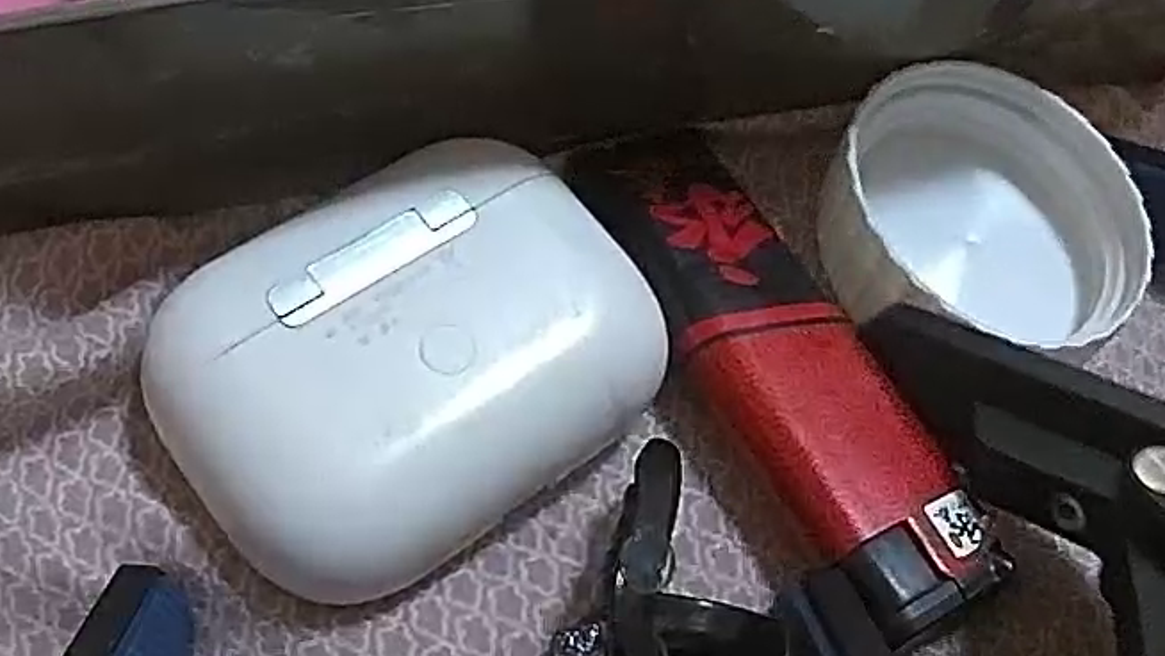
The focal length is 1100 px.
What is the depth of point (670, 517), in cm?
12.2
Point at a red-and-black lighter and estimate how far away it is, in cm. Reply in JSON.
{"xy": [795, 359], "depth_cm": 13.3}
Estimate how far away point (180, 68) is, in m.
0.11
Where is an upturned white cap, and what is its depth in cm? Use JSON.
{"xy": [994, 211], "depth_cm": 15.3}
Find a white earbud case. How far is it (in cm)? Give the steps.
Position in the image: (410, 359)
Endpoints: (198, 498), (603, 232)
Apparent span = sqrt((603 - 198)^2 + (498 - 232)^2) = 485 px
Physical span: about 5.7 cm
Distance = focal length * physical span / apparent span = 1100 * 5.7 / 485 = 12.9 cm
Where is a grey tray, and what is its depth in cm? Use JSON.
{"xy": [332, 127], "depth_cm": 13.0}
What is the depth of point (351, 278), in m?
0.12
